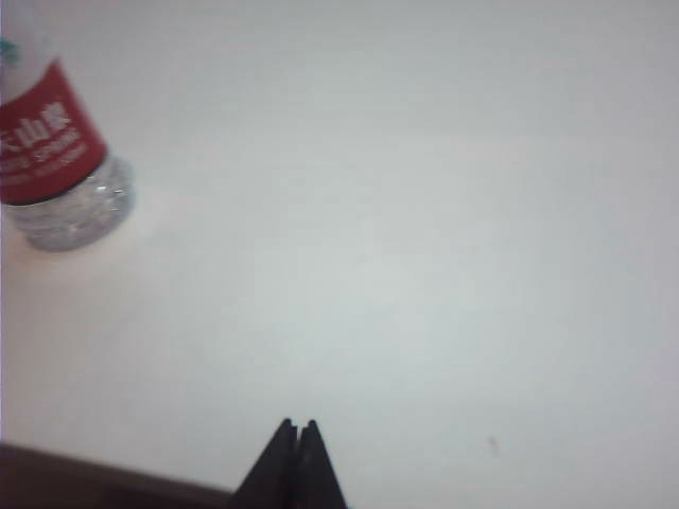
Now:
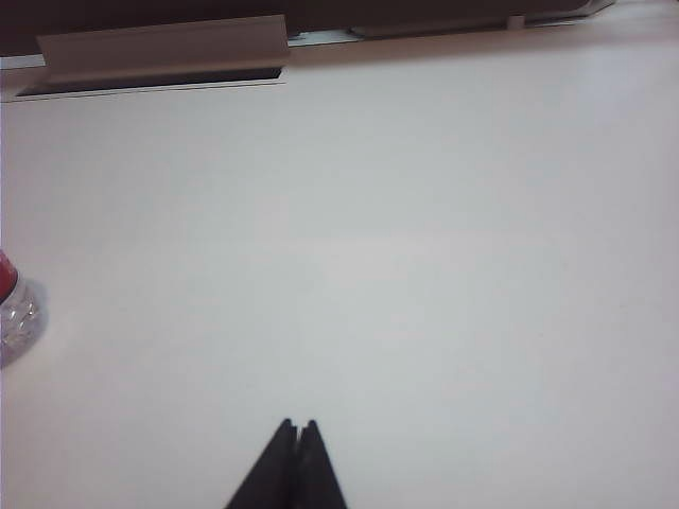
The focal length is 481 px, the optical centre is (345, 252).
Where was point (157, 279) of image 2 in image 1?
[244, 167]
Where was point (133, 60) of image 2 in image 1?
out of view
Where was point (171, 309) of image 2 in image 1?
[259, 199]
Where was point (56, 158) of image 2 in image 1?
[137, 38]
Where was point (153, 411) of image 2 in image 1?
[244, 301]
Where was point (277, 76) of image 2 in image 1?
out of view
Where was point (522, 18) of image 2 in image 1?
out of view
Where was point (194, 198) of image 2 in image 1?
[281, 85]
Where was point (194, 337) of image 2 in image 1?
[285, 230]
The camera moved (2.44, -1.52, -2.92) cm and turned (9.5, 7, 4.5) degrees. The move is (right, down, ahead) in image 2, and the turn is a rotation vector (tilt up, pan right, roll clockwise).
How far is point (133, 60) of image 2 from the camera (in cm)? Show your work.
Same point in image 1: out of view, so can't triangulate
Depth: about 72.9 cm
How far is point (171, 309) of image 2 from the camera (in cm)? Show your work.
Same point in image 1: (259, 199)
Lens distortion: small
Corrected for the turn = (259, 199) rotated by (-9.5, -7, -4.5) degrees = (196, 288)
Parallax in x = 196 - 171 = 25 px
Pixels from centre = 196 - 345 = -149 px
Depth = (focal length * move right - pixels from centre * move ahead) / parallax = (481 * 2.44 - (-149) * (-2.92)) / 25 = (1173.64 - 435.08) / 25 = 738.56 / 25 = 29.5 cm
